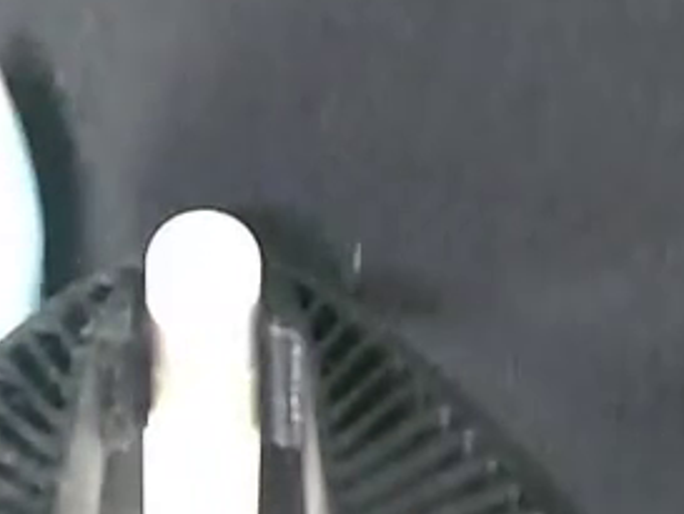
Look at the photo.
So how far away from us is the spot at pixel <129, 219> in this picture in cm? Number only.

11.8

Depth reading at the spot at pixel <504, 487> in cm? Number only.

9.7

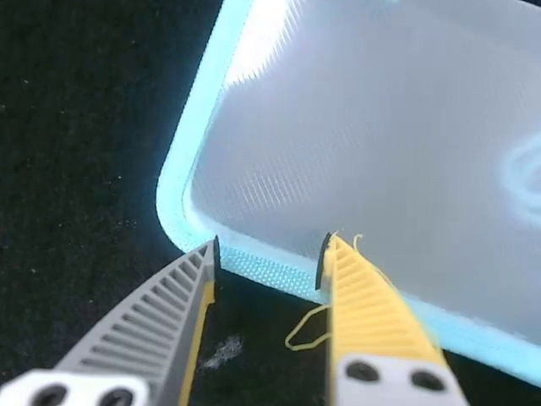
So how far away from us is the spot at pixel <506, 242> in this picture in cm? Number only.

15.7

Depth reading at the spot at pixel <536, 99> in cm? Number only.

16.2

